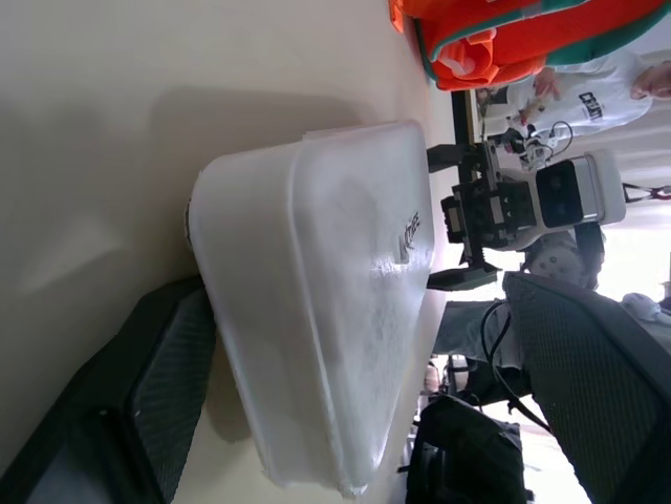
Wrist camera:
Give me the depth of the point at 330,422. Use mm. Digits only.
82
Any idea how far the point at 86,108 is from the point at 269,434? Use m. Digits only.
0.07
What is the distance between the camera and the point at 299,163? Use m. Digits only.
0.07
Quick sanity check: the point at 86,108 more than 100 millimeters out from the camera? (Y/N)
N
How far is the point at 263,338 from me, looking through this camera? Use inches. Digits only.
3
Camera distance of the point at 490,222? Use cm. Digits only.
28
